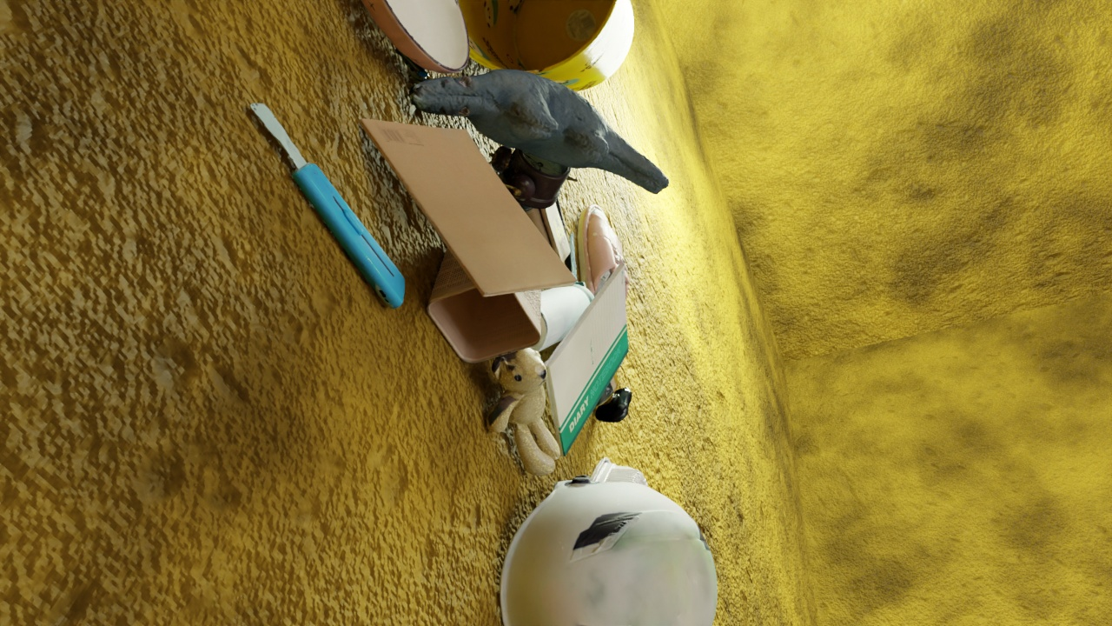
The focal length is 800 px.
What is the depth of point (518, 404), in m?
0.814
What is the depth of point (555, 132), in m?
0.884
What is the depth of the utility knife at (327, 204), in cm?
64.8
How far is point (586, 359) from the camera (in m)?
0.990
